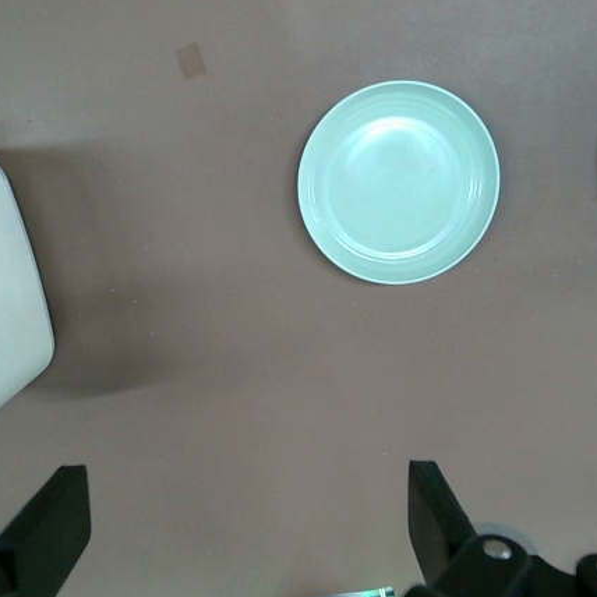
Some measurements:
1. Any idea how wide the plate at pixel 398,177 is? Roughly is fine.
20 cm
